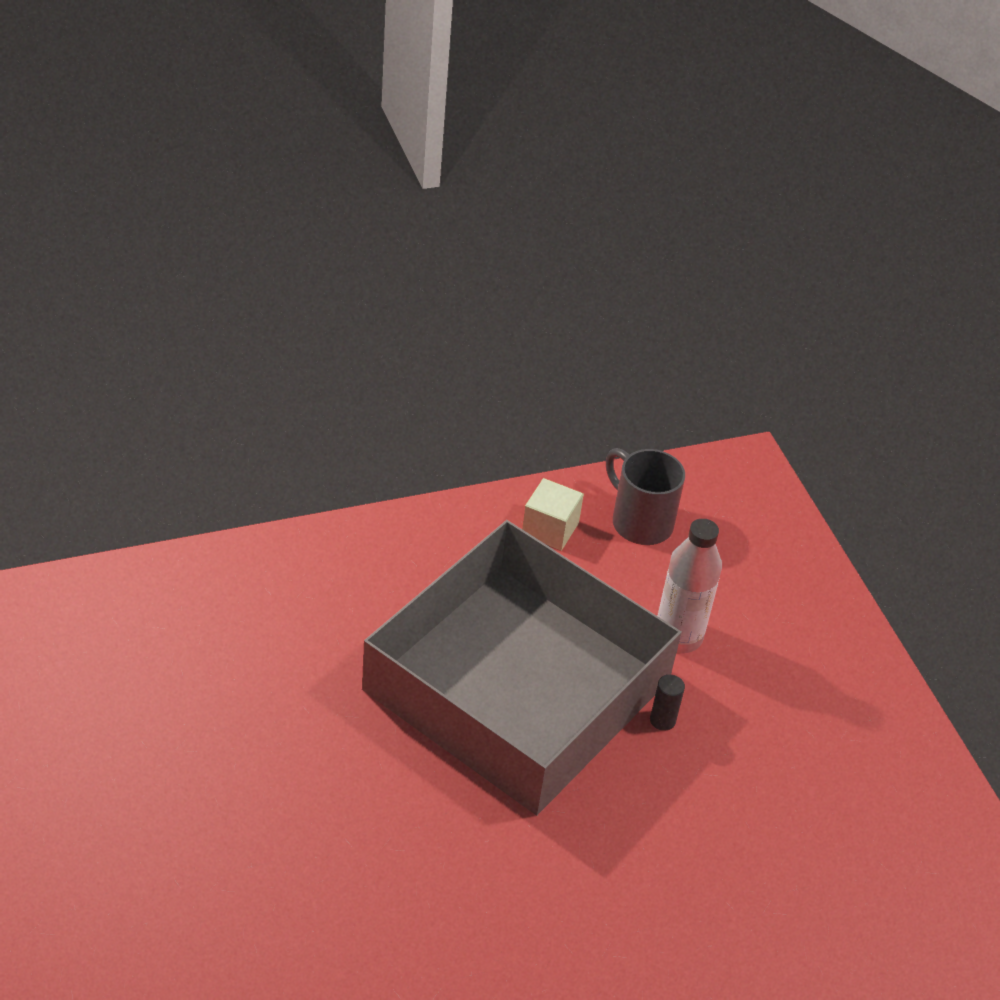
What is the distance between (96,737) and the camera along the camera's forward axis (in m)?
1.753

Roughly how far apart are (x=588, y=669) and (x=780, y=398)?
1571mm

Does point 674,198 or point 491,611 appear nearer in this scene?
point 491,611

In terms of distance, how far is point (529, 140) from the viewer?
3857mm

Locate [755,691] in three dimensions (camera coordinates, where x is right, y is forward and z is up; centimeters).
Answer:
(27.3, 186.5, -20.5)

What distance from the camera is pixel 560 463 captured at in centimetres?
315.0

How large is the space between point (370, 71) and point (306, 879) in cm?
269.9

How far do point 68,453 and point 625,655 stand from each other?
59.18 inches

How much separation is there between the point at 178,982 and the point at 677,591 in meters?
0.639

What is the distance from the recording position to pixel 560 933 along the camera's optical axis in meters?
1.641

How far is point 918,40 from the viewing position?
13.746ft

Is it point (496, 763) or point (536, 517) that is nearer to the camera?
point (496, 763)

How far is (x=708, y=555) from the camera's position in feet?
5.907

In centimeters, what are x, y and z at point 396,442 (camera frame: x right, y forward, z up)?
(-18.7, 315.3, 10.4)

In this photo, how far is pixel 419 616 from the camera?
1.839 metres

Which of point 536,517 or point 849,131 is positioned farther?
point 849,131

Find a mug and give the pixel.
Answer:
[646,494]

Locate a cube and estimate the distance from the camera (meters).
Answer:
[552,513], 1.955 meters

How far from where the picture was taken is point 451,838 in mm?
1705
